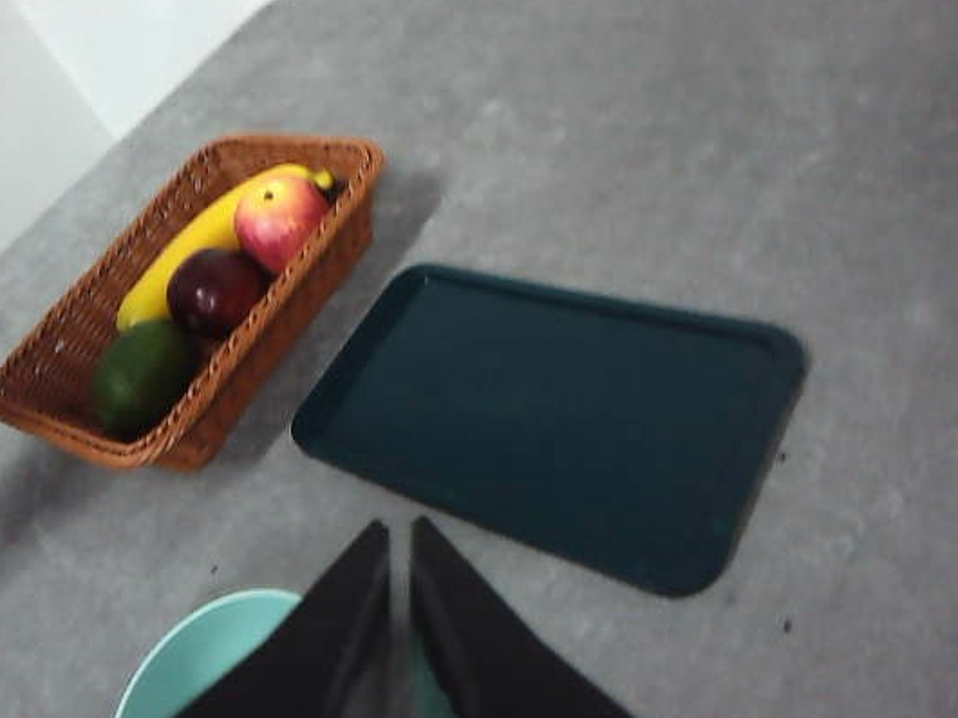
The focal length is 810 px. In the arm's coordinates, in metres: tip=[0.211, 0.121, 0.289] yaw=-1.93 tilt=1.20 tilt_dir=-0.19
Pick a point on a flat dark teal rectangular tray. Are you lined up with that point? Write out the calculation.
Flat dark teal rectangular tray: at (563, 416)
Where the gripper would land if lowered straight down: below the image
Error right in the image ≈ -0.005 m
Error up in the image ≈ 0.230 m
Image right, in the arm's axes = (cos(yaw), sin(yaw)) = (cos(-1.93), sin(-1.93)) = (-0.352, -0.936)
Image up, in the arm's axes = (-sin(yaw), cos(yaw)) = (0.936, -0.352)
Move = error right * image right + error up * image up = -0.005 * (-0.352, -0.936) + 0.230 * (0.936, -0.352) = (0.217, -0.076) m
Target = tip + move = (0.211, 0.121) + (0.217, -0.076) = (0.428, 0.045) m
Length of the move = sqrt(0.217^2 + (-0.076)^2) = 0.230 m
Lined up (within 0.02 m)? 0.230 >= 0.02, so no
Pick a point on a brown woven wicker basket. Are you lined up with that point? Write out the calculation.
Brown woven wicker basket: at (275, 331)
Where the gripper would land if lowered straight down: below the image
Error right in the image ≈ -0.176 m
Error up in the image ≈ 0.328 m
Image right, in the arm's axes = (cos(yaw), sin(yaw)) = (cos(-1.93), sin(-1.93)) = (-0.352, -0.936)
Image up, in the arm's axes = (-sin(yaw), cos(yaw)) = (0.936, -0.352)
Move = error right * image right + error up * image up = -0.176 * (-0.352, -0.936) + 0.328 * (0.936, -0.352) = (0.369, 0.049) m
Target = tip + move = (0.211, 0.121) + (0.369, 0.049) = (0.580, 0.170) m
Length of the move = sqrt(0.369^2 + 0.049^2) = 0.372 m
Lined up (within 0.02 m)? 0.372 >= 0.02, so no
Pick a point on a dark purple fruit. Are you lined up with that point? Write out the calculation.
Dark purple fruit: at (214, 292)
Where the gripper would land if lowered straight down: below the image
Error right in the image ≈ -0.208 m
Error up in the image ≈ 0.350 m
Image right, in the arm's axes = (cos(yaw), sin(yaw)) = (cos(-1.93), sin(-1.93)) = (-0.352, -0.936)
Image up, in the arm's axes = (-sin(yaw), cos(yaw)) = (0.936, -0.352)
Move = error right * image right + error up * image up = -0.208 * (-0.352, -0.936) + 0.350 * (0.936, -0.352) = (0.401, 0.071) m
Target = tip + move = (0.211, 0.121) + (0.401, 0.071) = (0.612, 0.192) m
Length of the move = sqrt(0.401^2 + 0.071^2) = 0.407 m
Lined up (within 0.02 m)? 0.407 >= 0.02, so no
